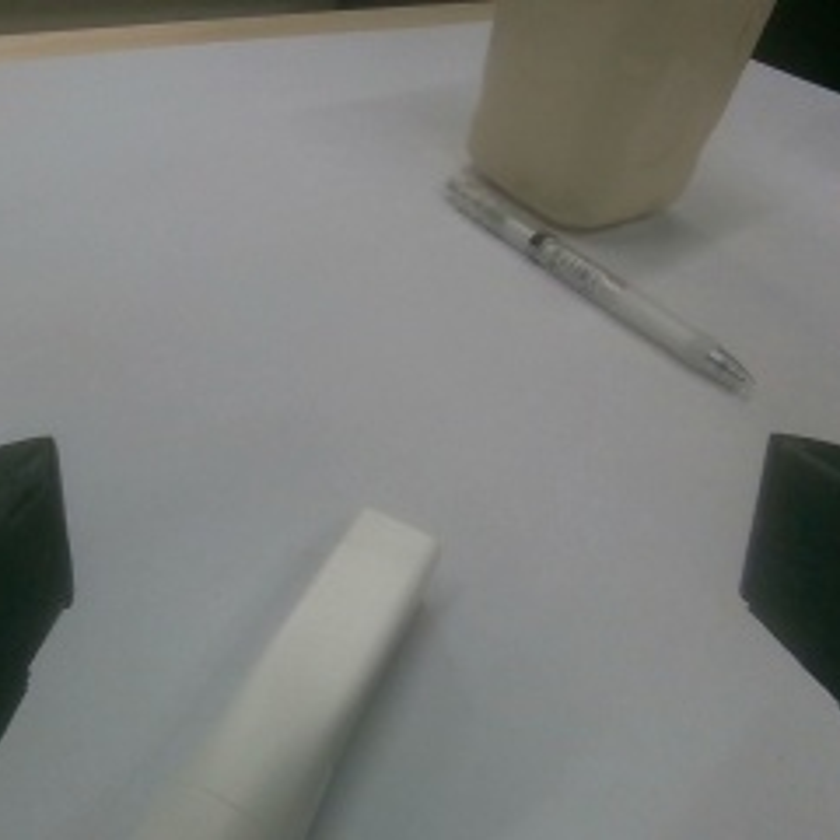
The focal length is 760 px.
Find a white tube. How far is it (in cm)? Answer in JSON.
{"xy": [246, 789], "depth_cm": 11.9}
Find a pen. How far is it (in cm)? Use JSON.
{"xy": [540, 246], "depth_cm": 29.4}
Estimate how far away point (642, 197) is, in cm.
31.7
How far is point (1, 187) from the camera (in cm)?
28.7
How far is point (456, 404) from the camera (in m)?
0.231
